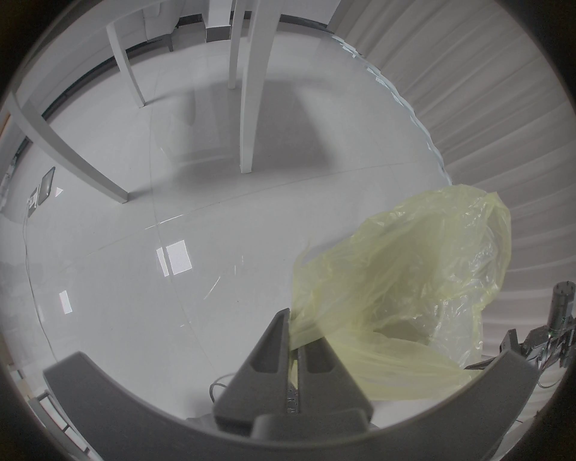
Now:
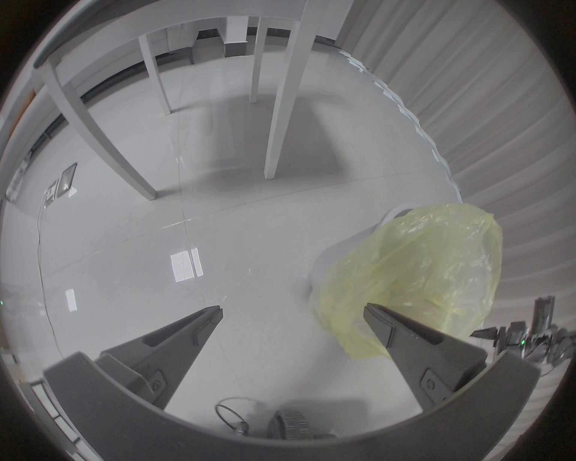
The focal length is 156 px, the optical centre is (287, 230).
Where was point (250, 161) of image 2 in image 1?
[226, 154]
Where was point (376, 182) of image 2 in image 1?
[366, 173]
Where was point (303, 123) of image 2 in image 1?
[286, 109]
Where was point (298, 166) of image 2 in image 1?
[279, 157]
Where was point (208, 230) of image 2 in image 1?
[181, 232]
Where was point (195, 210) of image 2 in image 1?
[167, 211]
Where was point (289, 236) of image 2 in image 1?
[269, 236]
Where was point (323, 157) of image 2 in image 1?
[308, 147]
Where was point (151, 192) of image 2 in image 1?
[122, 195]
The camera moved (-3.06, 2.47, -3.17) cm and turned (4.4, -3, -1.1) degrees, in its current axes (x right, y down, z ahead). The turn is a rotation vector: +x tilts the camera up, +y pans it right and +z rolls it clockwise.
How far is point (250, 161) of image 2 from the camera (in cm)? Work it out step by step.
Match in image 1: (226, 154)
Lens distortion: too large to triangulate
Depth by eye ≈ 42.3 cm
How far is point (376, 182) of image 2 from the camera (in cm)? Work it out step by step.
Match in image 1: (366, 173)
Lens distortion: too large to triangulate
Depth by eye ≈ 51.8 cm
